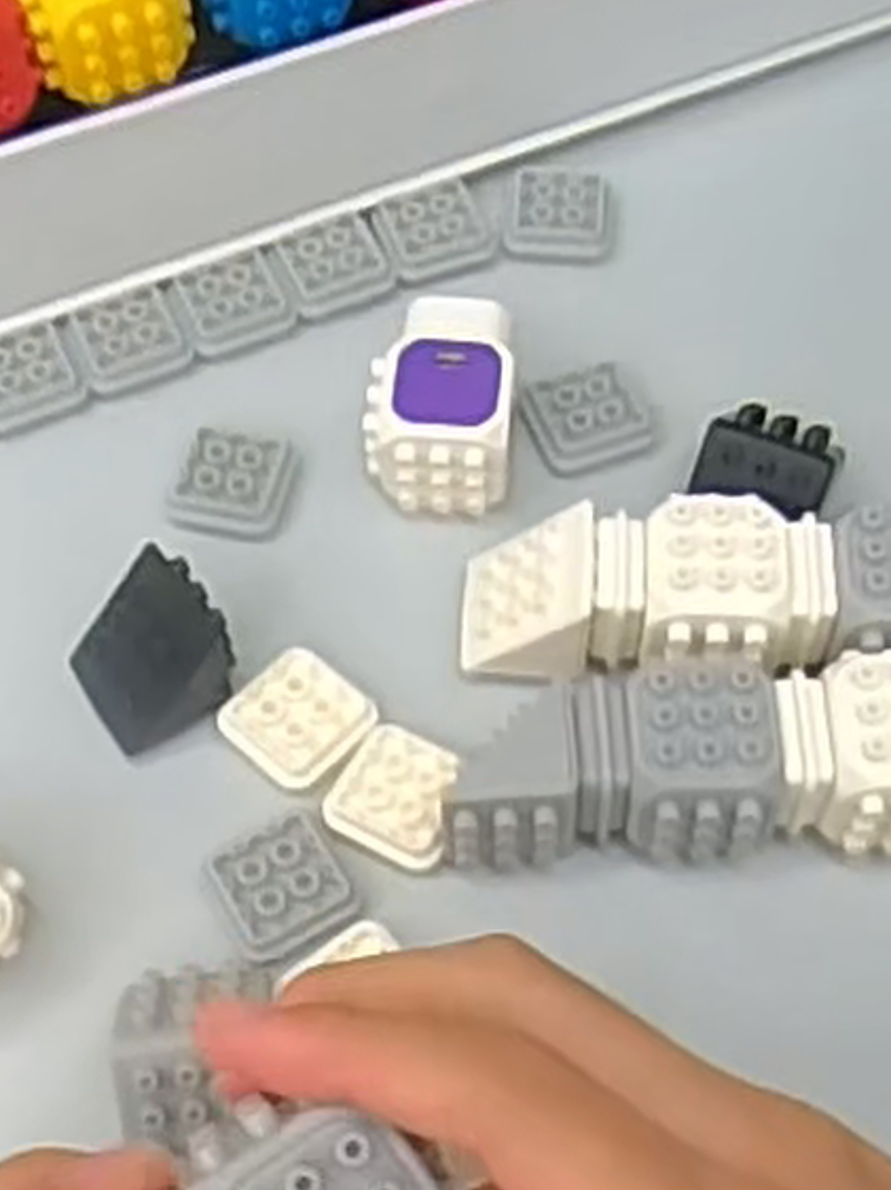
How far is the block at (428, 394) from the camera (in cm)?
38.5
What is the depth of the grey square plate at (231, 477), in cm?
39.1
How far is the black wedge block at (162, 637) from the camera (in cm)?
35.7
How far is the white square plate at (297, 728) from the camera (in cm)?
36.0
